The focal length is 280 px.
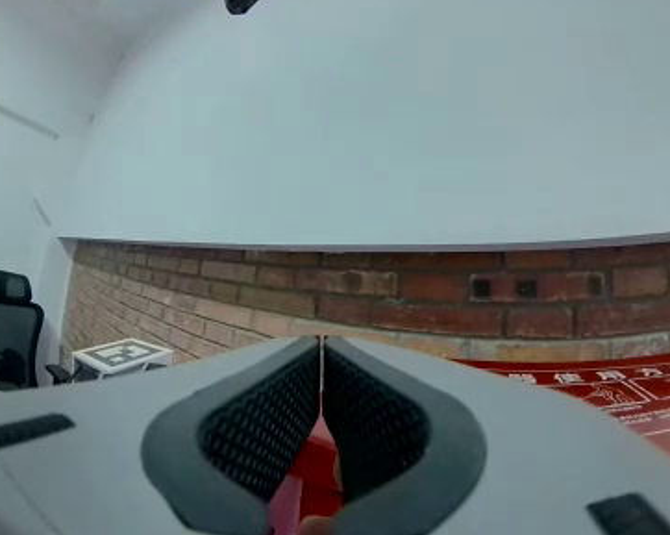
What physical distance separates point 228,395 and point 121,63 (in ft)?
8.238

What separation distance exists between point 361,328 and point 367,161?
319mm

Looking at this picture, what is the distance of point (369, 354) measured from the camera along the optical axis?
0.108 m

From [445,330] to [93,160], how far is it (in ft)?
5.887

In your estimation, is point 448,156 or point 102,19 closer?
point 448,156

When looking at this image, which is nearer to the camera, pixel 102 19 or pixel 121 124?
pixel 121 124

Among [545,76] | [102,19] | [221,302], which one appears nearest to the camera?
[545,76]

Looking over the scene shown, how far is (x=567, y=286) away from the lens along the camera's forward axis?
0.402 meters

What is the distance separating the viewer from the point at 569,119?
11.54 inches

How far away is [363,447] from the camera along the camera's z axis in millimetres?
98

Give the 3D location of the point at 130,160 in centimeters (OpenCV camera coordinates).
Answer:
(-80.7, -37.4, 88.8)

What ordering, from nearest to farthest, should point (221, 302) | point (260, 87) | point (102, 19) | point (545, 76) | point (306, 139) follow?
point (545, 76), point (306, 139), point (260, 87), point (221, 302), point (102, 19)

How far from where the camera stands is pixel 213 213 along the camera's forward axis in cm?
59.6

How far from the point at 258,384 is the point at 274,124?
1.901 feet

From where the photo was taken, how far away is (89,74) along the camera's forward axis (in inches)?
55.55

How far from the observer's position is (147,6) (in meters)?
1.201

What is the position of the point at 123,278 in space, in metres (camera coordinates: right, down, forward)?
(-0.907, 0.095, 1.065)

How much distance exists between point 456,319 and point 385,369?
440mm

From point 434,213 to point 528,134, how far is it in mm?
183

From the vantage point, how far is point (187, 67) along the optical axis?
2.627 feet

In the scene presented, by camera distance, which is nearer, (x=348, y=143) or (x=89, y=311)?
(x=348, y=143)

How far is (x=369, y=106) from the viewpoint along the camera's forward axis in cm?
44.1

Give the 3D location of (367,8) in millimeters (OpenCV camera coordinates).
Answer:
(81, -584, 460)
